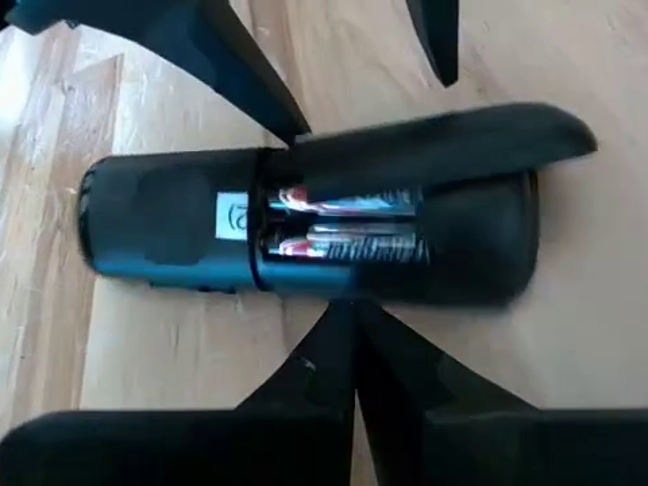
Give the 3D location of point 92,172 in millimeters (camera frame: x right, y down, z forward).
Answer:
(-75, -23, 140)

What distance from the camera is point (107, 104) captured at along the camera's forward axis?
20.8cm

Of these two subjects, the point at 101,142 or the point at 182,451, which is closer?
the point at 182,451

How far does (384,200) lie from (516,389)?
0.175 feet

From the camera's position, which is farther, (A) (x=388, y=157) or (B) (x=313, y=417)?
(A) (x=388, y=157)

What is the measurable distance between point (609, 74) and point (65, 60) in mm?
261

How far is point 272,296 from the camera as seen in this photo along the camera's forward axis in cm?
13.2

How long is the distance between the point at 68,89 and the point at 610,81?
0.792 feet

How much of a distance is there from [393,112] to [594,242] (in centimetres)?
7.5

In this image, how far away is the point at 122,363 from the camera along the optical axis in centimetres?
13.6

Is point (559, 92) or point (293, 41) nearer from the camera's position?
point (559, 92)

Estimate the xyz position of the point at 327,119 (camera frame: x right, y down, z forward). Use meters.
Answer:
(0.001, -0.045, 0.160)

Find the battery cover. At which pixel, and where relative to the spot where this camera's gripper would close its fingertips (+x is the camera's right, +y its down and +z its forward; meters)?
[466,146], offset (0.025, -0.041, -0.007)

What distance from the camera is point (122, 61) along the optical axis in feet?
0.730

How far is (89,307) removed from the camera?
151 millimetres

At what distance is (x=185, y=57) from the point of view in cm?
10.8

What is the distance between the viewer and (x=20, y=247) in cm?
17.7

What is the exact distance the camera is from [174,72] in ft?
0.667
